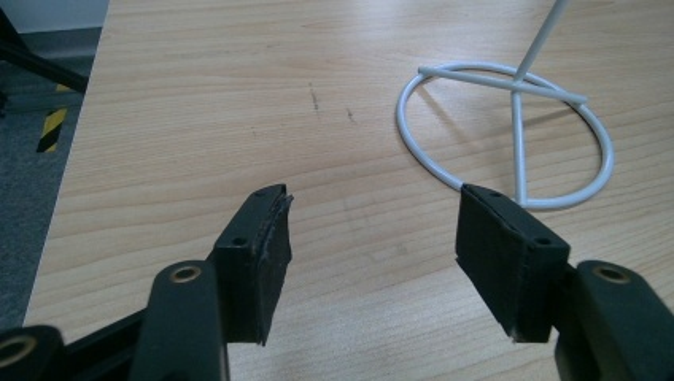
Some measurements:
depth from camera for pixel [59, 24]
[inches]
About 47.0in.

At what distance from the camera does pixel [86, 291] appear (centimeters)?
About 15.2cm.

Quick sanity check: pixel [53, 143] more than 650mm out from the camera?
Yep.

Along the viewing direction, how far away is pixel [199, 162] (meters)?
About 0.199m.

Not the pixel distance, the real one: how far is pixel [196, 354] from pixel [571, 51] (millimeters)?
About 357mm.

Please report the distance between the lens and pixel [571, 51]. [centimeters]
About 29.1cm.

